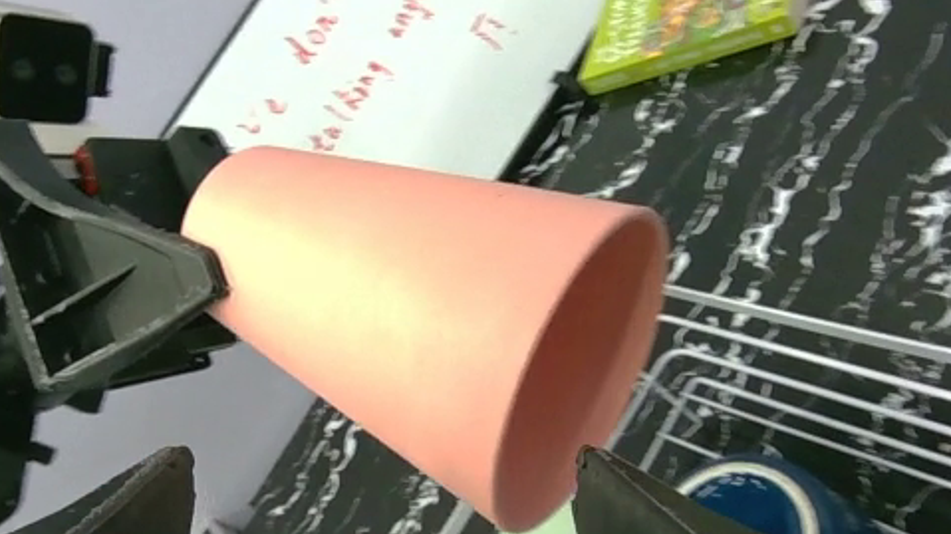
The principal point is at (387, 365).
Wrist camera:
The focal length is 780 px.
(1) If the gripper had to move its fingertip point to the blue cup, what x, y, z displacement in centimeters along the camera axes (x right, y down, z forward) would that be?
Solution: 16.2, 3.5, 17.1
